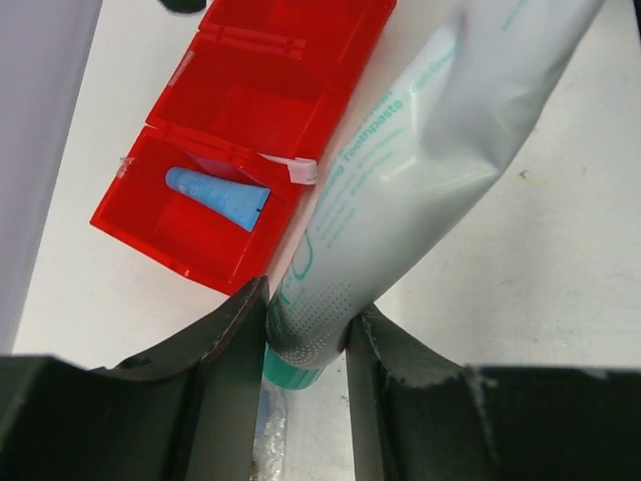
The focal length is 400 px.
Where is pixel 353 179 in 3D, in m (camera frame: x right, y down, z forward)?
(0.008, -0.016, 0.096)

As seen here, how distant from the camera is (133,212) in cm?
43.4

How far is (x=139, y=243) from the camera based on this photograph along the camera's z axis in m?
0.375

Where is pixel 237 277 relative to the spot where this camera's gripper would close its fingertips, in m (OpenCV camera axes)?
(-0.072, 0.013, 0.226)

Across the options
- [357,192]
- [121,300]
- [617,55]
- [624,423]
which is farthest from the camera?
[121,300]

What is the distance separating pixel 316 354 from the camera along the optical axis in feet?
0.414

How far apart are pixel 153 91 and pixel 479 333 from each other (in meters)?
0.510

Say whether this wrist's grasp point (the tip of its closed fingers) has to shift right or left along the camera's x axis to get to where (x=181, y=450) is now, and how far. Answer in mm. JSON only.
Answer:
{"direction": "left", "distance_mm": 17}

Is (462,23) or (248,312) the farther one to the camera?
(248,312)

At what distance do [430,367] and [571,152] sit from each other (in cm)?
36.7

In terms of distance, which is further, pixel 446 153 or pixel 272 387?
pixel 272 387

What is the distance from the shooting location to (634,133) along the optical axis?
344 mm

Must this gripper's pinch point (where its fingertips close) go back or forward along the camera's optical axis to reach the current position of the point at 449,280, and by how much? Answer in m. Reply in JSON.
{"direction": "forward", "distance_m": 0.208}

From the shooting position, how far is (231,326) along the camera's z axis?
0.097 metres

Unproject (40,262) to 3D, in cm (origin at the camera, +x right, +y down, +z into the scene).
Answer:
(-37.0, 2.3, 51.9)

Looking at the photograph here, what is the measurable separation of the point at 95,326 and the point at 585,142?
0.551 meters

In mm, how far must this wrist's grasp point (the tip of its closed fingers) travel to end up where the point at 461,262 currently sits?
249

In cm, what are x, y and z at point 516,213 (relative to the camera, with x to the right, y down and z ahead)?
(18.0, -2.8, 35.5)

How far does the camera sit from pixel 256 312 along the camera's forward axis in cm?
12.2

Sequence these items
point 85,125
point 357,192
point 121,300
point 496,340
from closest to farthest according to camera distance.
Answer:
point 357,192, point 496,340, point 121,300, point 85,125

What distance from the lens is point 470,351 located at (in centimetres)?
33.6

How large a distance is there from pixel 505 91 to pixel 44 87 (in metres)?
0.701

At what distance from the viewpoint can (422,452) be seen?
53mm

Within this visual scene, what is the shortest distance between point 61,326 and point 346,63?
453 mm

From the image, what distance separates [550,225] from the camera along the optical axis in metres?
0.344

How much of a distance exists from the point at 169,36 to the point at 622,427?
663 mm

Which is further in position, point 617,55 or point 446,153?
point 617,55
